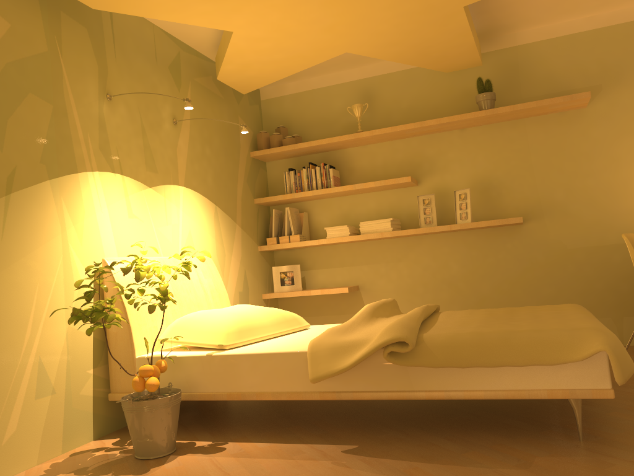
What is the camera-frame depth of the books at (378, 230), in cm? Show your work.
Opposite edges: (360, 230), (401, 229)
Real span parallel to the image plane ≈ 32.8 cm
Span in pixels = √((401 - 360)² + (230 - 229)²) = 41 px
Focal length ≈ 550 px
Distance from the camera = focal length · real span / span in pixels = 550 · 32.8 / 41 = 440.0 cm
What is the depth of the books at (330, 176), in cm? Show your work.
Opposite edges: (328, 164), (330, 187)
Real span parallel to the image plane ≈ 19.6 cm
Span in pixels = √((330 - 328)² + (187 - 164)²) = 23 px
Distance from the camera = focal length · real span / span in pixels = 550 · 19.6 / 23 = 468.7 cm
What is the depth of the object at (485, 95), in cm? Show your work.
Opposite edges: (487, 79), (485, 109)
Real span parallel to the image plane ≈ 23.0 cm
Span in pixels = √((487 - 485)² + (109 - 79)²) = 30 px
Distance from the camera = focal length · real span / span in pixels = 550 · 23.0 / 30 = 421.7 cm
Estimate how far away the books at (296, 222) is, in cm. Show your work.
Opposite edges: (293, 208), (297, 241)
Real span parallel to the image plane ≈ 28.3 cm
Span in pixels = √((297 - 293)² + (241 - 208)²) = 33 px
Distance from the camera = focal length · real span / span in pixels = 550 · 28.3 / 33 = 471.7 cm
